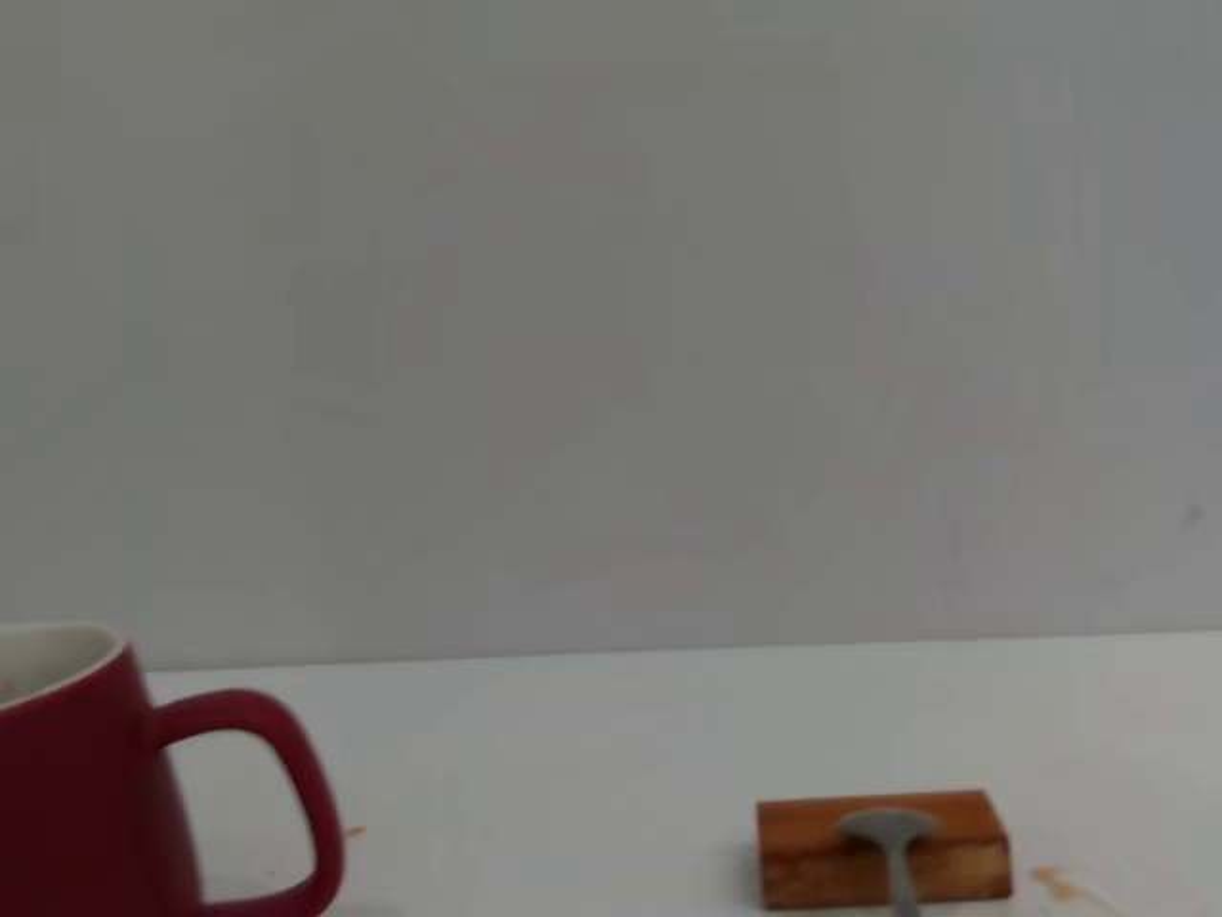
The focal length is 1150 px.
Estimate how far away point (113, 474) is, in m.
0.507
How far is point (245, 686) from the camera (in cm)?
50.6
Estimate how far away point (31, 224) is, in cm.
48.0
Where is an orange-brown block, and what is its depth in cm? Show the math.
Pixel: (812, 868)
Edges: (760, 856), (1006, 843)
Size in the image = sqrt((1006 - 760)^2 + (856 - 843)^2) = 246 px
Actual size ≈ 6.0 cm
Distance from the camera = focal length * actual size / size in the image = 1150 * 6.0 / 246 = 28.0 cm
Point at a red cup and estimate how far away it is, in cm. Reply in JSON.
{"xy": [96, 839], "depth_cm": 24.3}
